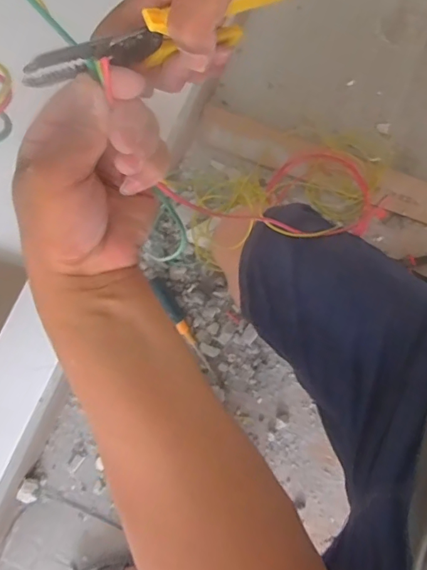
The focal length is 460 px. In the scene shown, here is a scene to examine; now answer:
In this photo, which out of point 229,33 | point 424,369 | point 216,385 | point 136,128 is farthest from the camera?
point 216,385

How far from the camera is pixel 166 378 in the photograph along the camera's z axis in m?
0.282

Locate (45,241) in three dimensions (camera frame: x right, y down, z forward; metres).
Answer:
(-0.088, -0.024, 0.254)

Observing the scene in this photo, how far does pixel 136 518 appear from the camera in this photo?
0.880 feet

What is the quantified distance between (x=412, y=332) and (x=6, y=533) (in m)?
0.697

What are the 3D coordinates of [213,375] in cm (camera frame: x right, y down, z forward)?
(0.3, 14.8, 81.3)

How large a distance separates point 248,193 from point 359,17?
44.5cm

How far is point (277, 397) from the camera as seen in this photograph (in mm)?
812

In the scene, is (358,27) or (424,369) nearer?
(424,369)

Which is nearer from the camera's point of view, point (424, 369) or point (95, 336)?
point (95, 336)

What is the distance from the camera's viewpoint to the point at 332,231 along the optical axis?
54.6cm

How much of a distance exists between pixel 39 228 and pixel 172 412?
0.124 m

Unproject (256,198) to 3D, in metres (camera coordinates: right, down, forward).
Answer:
(0.076, -0.153, 0.794)

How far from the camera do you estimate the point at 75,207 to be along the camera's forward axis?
0.247 m

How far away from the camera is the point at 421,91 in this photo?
32.82 inches

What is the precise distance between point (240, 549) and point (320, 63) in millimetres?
852

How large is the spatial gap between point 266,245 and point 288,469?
433mm

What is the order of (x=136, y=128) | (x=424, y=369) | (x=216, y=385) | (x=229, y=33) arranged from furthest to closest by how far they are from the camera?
(x=216, y=385)
(x=424, y=369)
(x=229, y=33)
(x=136, y=128)

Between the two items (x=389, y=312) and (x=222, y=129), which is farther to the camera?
(x=222, y=129)

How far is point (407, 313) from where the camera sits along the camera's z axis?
505 millimetres

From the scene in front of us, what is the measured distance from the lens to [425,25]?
84.4cm

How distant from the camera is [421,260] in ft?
2.613

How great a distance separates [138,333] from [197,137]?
24.87 inches
